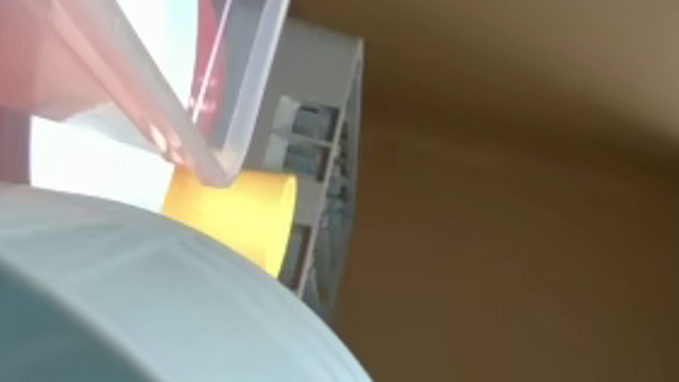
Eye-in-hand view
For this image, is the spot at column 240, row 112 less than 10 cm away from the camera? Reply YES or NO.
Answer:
NO
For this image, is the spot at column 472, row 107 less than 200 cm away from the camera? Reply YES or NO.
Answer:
YES
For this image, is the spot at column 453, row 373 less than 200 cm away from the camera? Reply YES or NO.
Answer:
YES
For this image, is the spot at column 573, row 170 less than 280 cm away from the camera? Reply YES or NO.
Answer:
YES
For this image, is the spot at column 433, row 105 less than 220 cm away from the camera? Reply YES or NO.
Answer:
YES
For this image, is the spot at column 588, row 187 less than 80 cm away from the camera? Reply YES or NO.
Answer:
NO
